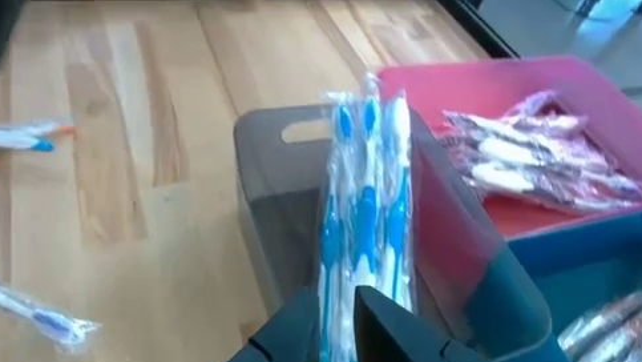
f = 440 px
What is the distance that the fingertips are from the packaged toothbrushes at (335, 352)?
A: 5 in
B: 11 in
A
